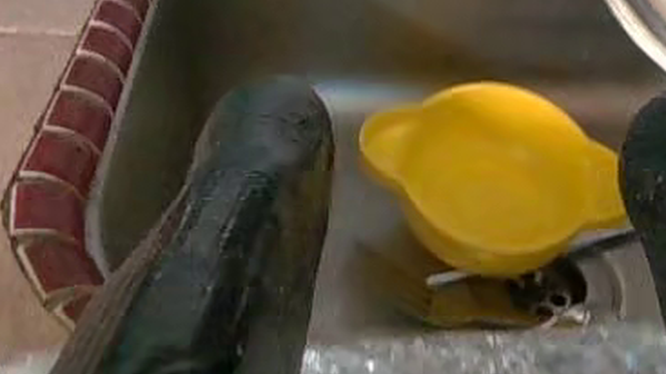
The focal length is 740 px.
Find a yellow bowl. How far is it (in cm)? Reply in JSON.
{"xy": [498, 178], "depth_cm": 39.9}
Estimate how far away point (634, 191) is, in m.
0.10
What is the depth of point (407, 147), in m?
0.39
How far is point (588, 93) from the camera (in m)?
0.51
